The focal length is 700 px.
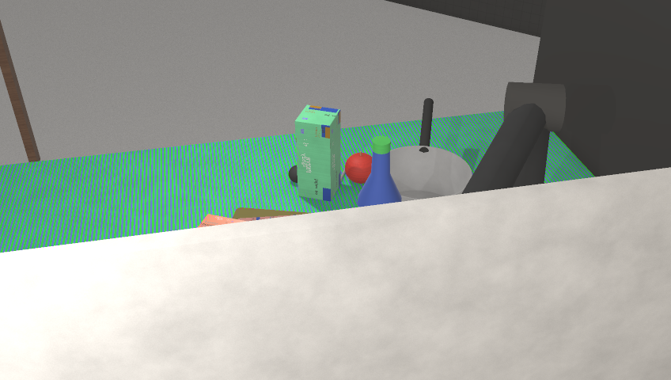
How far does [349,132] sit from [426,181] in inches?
12.40

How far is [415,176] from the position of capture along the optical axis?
1.529 m

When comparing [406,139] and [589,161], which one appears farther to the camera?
[406,139]

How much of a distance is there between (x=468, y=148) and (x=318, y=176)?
1.383ft

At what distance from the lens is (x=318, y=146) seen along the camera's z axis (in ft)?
4.761

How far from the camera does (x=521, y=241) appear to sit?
0.609 meters

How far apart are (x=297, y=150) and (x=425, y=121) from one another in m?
0.295

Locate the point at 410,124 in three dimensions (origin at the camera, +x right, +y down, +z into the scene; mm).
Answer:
(192, -168, 1801)

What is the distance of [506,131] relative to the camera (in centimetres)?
118.7

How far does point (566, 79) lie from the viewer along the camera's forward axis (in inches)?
65.77

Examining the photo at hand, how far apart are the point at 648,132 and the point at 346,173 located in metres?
0.622

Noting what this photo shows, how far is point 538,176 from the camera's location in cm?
127.1

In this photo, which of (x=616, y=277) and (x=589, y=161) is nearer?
(x=616, y=277)

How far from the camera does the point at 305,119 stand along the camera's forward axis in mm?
1437

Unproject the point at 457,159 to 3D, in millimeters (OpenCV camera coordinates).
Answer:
(254, -63, 1455)

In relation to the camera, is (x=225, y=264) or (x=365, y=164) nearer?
(x=225, y=264)

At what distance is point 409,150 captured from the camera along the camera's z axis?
1492 mm

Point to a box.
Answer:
(318, 152)
